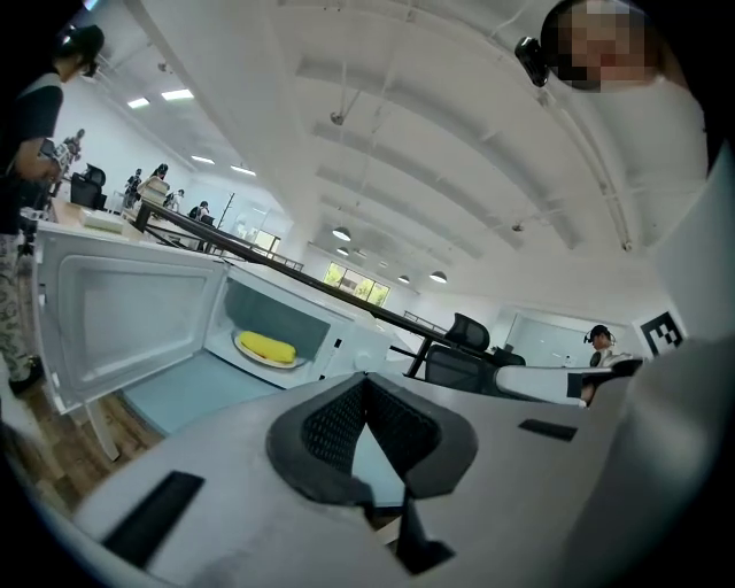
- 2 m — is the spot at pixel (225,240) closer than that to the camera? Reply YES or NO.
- YES
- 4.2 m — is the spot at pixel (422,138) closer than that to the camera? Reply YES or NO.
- YES
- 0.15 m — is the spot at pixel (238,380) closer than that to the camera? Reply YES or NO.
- NO
